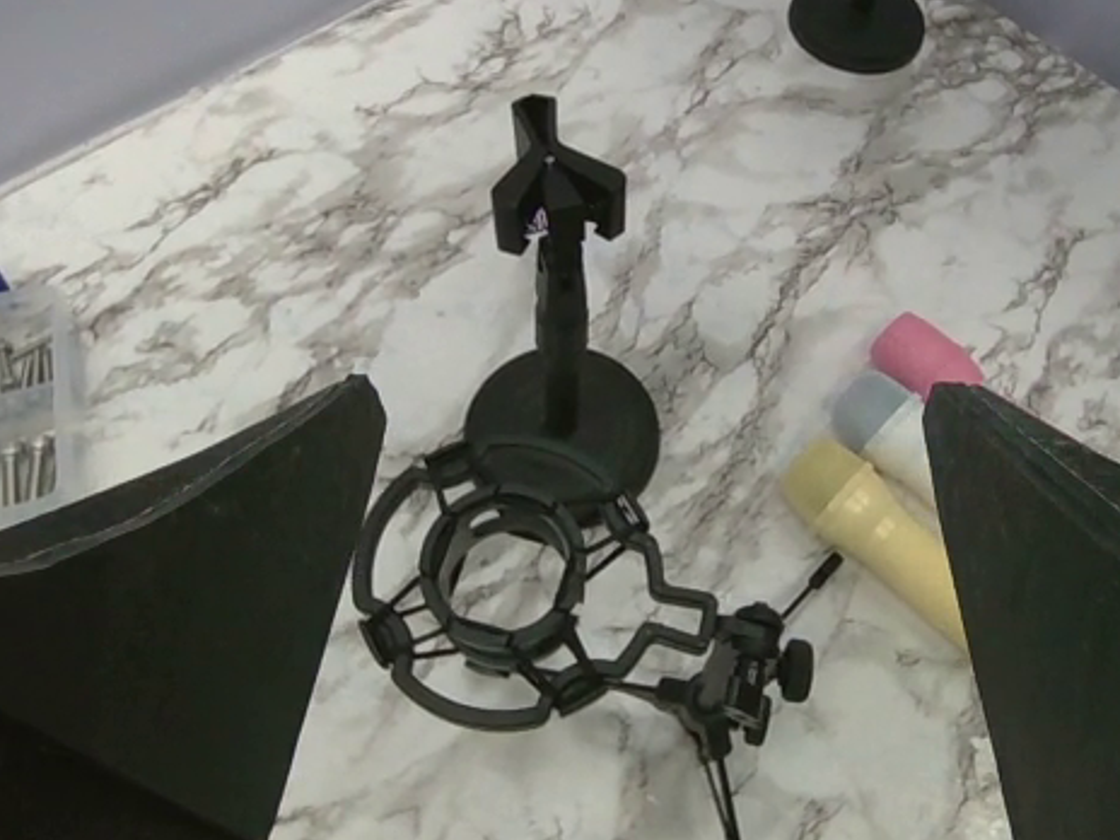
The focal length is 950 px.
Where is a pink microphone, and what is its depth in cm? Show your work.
Pixel: (916, 353)
Endpoints: (909, 387), (945, 339)
Apparent size = √((945 − 909)² + (387 − 339)²) = 60 px
Actual size ≈ 3.6 cm
Distance = focal length × actual size ÷ apparent size = 950 × 3.6 ÷ 60 = 57.0 cm
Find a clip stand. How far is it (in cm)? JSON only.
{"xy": [566, 394], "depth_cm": 48.3}
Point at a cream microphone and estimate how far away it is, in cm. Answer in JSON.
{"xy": [833, 486], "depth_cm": 49.3}
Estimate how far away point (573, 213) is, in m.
0.360
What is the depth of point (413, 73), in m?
0.683
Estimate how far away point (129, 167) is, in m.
0.610
